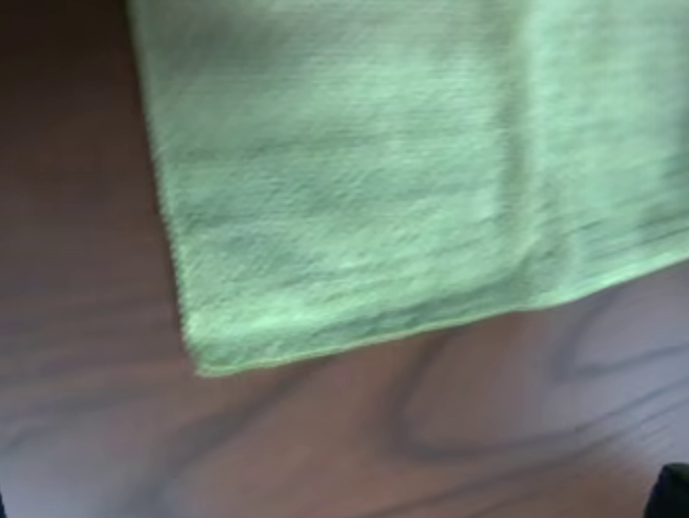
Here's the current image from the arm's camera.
Depth to the point at <40, 197>, please. Roughly is fine. Tell me briefly.
Answer: The depth is 189 mm.
Which object lies further away from the lens, the point at <1, 42> or the point at <578, 168>? Tell me briefly.
Answer: The farther one is the point at <578, 168>.
Is it more than 300 mm from the camera to the point at <216, 30>? Write 1 for yes and 0 for no.
Answer: 0
Quick one: depth of the point at <541, 94>? Roughly is fine. Tell me briefly.
Answer: Close to 292 mm.
Which sits closer to the camera, the point at <478, 429> or the point at <207, 40>, in this frame? Tell me briefly.
Answer: The point at <207, 40> is nearer.
